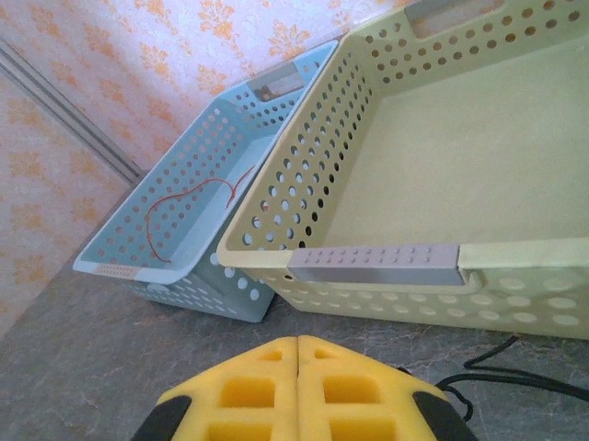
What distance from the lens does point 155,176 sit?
421 mm

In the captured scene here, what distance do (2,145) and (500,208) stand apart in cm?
75.5

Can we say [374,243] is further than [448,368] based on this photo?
Yes

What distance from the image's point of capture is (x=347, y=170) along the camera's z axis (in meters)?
0.337

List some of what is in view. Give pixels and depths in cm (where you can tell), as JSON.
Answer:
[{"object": "red strand", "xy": [185, 193]}, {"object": "green basket", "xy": [313, 157], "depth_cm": 30.4}, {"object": "black strand", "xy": [515, 378]}]

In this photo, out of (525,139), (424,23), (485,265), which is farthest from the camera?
(424,23)

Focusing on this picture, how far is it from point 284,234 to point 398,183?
0.105m

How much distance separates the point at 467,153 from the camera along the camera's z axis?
27.5 centimetres

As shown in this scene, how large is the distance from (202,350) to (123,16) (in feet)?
1.467

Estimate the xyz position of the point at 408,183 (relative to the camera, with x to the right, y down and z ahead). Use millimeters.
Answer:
(88, -28, 289)

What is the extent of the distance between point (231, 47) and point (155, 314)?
0.331 metres

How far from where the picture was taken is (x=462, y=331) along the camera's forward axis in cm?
19.4

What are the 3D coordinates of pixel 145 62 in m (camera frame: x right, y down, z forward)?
(-0.224, -0.228, 0.525)

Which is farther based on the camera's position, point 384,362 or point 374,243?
point 374,243

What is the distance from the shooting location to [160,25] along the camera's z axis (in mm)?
465

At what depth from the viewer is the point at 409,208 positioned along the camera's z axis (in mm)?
270

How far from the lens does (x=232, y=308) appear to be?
264mm

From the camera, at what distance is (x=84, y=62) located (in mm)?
577
